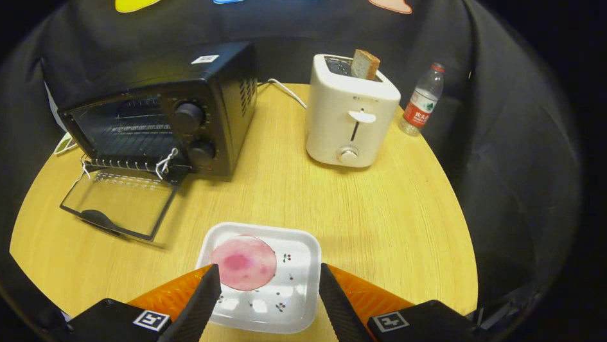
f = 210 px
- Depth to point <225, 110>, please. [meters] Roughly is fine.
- ~0.23 m.
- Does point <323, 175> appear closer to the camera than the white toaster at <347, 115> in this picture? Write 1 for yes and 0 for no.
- 0
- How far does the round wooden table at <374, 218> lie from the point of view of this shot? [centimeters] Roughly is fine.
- ~29 cm.
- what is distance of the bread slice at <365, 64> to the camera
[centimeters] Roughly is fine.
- ~29 cm.
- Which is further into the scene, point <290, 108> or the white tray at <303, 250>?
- Point <290, 108>.
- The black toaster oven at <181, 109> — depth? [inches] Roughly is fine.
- ~7 in.
